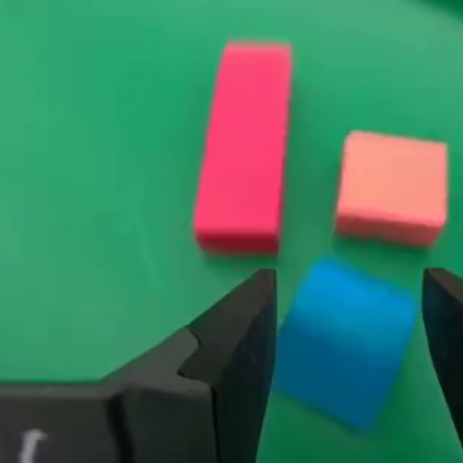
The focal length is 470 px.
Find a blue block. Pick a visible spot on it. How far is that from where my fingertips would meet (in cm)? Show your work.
Where the fingertips would meet: at (346, 287), depth ≈ 10.9 cm
Blue block: at (340, 337), depth ≈ 11.5 cm
Forward = object depth - fingertip depth = 11.5 - 10.9 = 0.6 cm
Right of the fingertips ≈ -0.1 cm
Down from the fingertips ≈ 1.3 cm
Straight-line distance = √(forward² + right² + down²) = √(0.6² + (-0.1)² + 1.3²) = 1.4 cm
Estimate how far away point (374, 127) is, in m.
0.18
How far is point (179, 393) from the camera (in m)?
0.05
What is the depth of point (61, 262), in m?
0.15
